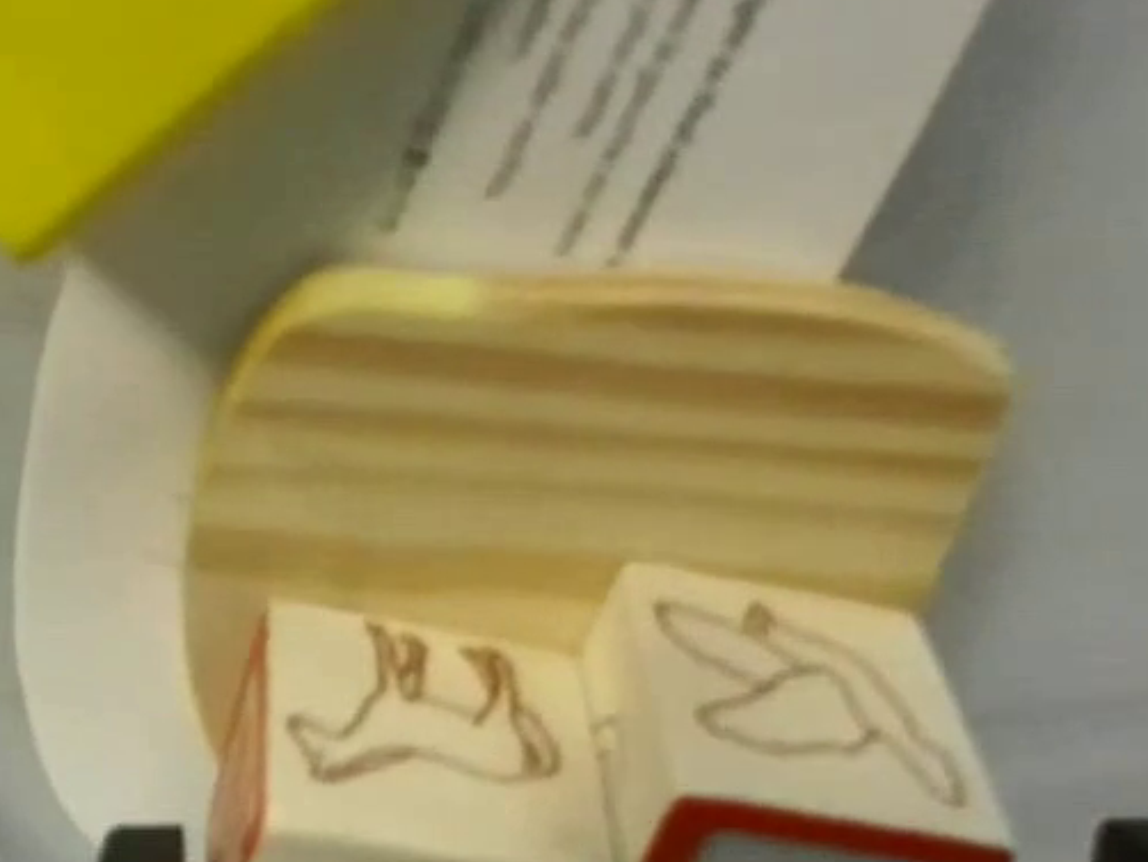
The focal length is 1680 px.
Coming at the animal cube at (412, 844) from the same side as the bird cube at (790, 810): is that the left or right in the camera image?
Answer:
right
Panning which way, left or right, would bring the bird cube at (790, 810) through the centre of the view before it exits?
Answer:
right
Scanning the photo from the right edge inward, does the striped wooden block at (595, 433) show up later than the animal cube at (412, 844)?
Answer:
no
